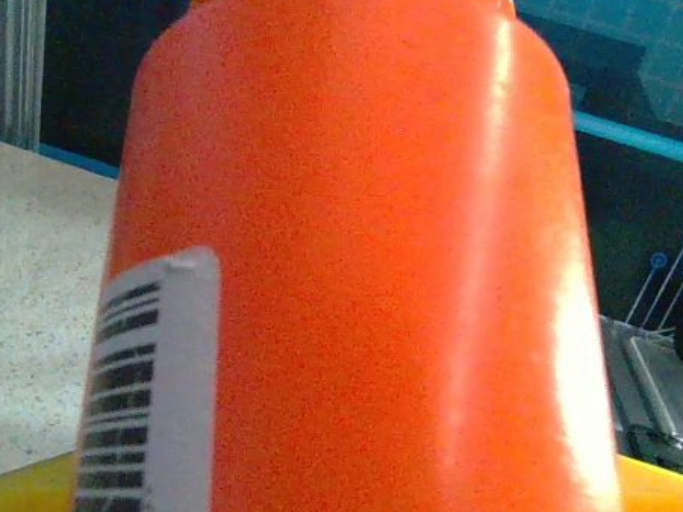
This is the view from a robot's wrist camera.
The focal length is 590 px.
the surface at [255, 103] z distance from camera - 4.9 cm
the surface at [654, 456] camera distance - 46.4 cm
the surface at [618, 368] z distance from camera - 59.2 cm
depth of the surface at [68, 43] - 70.6 cm
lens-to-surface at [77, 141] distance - 75.5 cm
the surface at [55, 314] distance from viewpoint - 44.6 cm
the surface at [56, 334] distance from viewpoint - 42.7 cm
